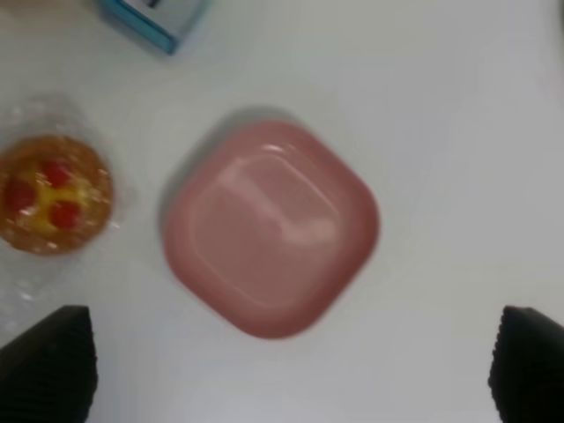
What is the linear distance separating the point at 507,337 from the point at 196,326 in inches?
10.48

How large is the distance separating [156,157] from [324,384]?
0.197 meters

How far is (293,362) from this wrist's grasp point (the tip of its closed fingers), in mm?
263

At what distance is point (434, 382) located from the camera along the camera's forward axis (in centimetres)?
40.0

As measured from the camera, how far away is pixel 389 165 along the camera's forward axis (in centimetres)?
38.9

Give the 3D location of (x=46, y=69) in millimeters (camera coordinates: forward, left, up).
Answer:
(339, 148, 92)

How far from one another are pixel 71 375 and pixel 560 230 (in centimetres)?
41.3

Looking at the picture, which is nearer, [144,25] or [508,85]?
[144,25]

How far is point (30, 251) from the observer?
31.6 cm

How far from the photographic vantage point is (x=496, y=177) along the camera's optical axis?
0.411 metres

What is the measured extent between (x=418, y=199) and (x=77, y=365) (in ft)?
1.056

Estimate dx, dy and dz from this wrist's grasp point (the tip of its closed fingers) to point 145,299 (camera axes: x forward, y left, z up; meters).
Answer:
(0.226, 0.092, -0.024)

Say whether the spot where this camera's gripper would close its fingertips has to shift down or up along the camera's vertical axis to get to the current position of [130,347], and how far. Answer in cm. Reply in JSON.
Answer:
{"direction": "down", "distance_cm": 5.5}

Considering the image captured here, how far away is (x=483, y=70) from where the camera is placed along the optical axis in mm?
408

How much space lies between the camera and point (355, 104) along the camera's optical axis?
38.2 cm

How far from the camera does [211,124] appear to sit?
35.8 cm

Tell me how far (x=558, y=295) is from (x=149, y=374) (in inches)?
12.50

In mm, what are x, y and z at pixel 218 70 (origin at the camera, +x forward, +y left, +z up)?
(360, 41, 97)

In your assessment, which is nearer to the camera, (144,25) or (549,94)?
(144,25)

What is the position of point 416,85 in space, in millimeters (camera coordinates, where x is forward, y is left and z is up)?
(394, -101, 95)

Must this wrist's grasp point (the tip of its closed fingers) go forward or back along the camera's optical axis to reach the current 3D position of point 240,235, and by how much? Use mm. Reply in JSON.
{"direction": "forward", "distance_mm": 241}

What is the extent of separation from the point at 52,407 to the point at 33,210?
235 mm

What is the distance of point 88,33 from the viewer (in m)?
0.343

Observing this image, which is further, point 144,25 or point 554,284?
point 554,284

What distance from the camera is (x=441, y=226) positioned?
39.9 centimetres
